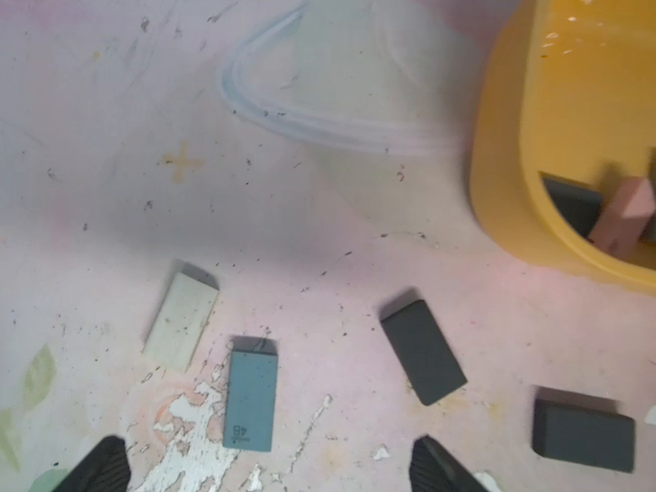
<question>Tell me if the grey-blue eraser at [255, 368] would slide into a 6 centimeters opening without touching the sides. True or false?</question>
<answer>True</answer>
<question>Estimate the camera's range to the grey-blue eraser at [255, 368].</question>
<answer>Roughly 19.2 centimeters</answer>
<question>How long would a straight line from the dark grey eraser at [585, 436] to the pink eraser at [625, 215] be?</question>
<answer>Roughly 10.5 centimeters</answer>
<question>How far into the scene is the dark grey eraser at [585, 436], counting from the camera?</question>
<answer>Roughly 18.6 centimeters</answer>
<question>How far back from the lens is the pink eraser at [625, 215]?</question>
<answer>Roughly 18.7 centimeters</answer>
